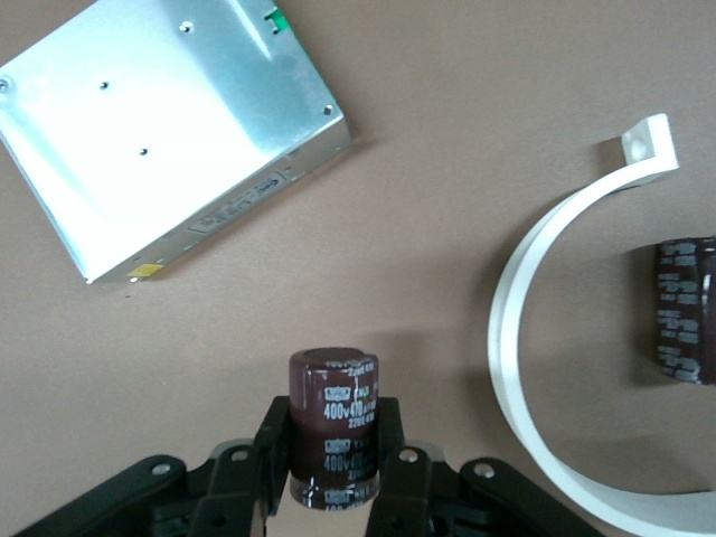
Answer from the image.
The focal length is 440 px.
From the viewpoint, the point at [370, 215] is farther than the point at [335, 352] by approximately 68 mm.
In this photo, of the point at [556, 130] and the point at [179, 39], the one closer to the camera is the point at [179, 39].
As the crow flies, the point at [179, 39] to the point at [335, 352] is 146 mm.
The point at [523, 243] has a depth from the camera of 201 mm.
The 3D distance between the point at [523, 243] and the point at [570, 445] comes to 101 mm.
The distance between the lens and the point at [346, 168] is 215 mm.
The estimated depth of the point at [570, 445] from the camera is 208 mm.
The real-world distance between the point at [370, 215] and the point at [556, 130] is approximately 98 mm.
